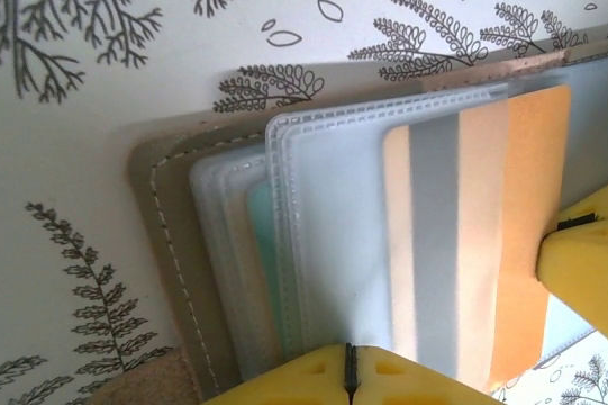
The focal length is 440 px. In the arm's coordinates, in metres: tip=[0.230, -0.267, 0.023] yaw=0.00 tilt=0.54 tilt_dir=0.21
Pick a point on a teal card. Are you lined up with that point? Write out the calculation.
Teal card: at (264, 263)
Spot straight below the gripper: (324, 340)
Gap right in the picture ≈ -0.016 m
Gap up in the picture ≈ 0.029 m
Picture right, in the arm's axes = (cos(yaw), sin(yaw)) = (cos(0.00), sin(0.00)) = (1.000, 0.000)
Picture up, in the arm's axes = (-sin(yaw), cos(yaw)) = (0.000, 1.000)
Move = gap right × picture right + gap up × picture up = -0.016 × (1.000, 0.000) + 0.029 × (0.000, 1.000) = (-0.016, 0.029) m
Target = tip + move = (0.230, -0.267) + (-0.016, 0.029) = (0.214, -0.238) m
Length of the move = √((-0.016)² + 0.029²) = 0.033 m
Lined up (within 0.02 m)? 0.033 ≥ 0.02, so no
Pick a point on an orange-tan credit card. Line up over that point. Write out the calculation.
Orange-tan credit card: at (528, 219)
Spot straight below the gripper: (324, 340)
Gap right in the picture ≈ 0.054 m
Gap up in the picture ≈ 0.023 m
Picture right, in the arm's axes = (cos(yaw), sin(yaw)) = (cos(0.00), sin(0.00)) = (1.000, 0.000)
Picture up, in the arm's axes = (-sin(yaw), cos(yaw)) = (0.000, 1.000)
Move = gap right × picture right + gap up × picture up = 0.054 × (1.000, 0.000) + 0.023 × (0.000, 1.000) = (0.054, 0.023) m
Target = tip + move = (0.230, -0.267) + (0.054, 0.023) = (0.284, -0.244) m
Length of the move = √(0.054² + 0.023²) = 0.059 m
Lined up before moving (within 0.02 m)? 0.059 ≥ 0.02, so no
